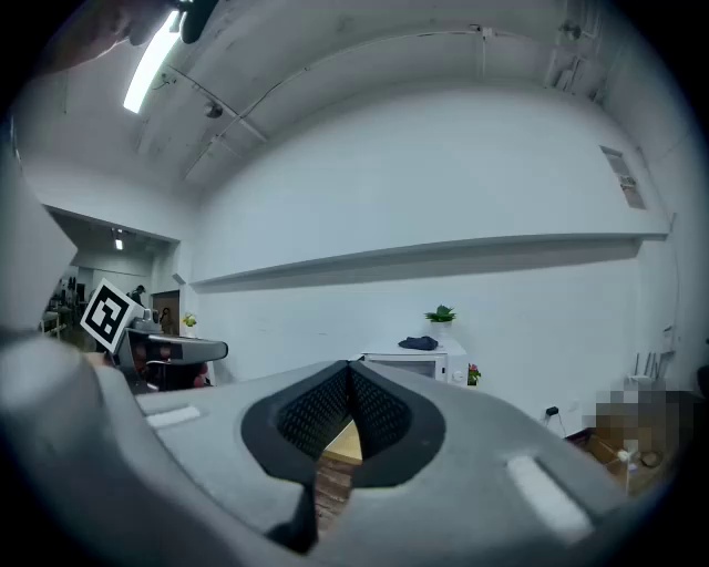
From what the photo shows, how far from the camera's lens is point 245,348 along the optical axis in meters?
1.468

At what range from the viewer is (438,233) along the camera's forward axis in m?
0.769

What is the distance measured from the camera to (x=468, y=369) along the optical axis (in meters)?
0.509

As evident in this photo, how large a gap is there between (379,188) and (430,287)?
0.652 metres

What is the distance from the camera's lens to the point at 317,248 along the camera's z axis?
1.034 metres

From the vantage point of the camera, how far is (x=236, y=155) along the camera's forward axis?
1.745 metres

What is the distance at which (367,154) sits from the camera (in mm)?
978

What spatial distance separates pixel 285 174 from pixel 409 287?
1.397 metres

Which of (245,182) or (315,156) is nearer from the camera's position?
(315,156)

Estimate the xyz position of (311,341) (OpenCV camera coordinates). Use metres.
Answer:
(-0.306, 0.438, 1.166)

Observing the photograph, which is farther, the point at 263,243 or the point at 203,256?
the point at 203,256

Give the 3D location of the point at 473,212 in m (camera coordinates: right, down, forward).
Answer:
(0.608, -0.355, 0.708)

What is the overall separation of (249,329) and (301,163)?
1.602m

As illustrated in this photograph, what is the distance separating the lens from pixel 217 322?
1731 mm

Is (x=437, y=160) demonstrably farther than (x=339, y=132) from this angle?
No

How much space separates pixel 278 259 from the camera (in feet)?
3.808

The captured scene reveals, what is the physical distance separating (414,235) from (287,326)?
112.8cm

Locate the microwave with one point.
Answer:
(410, 363)
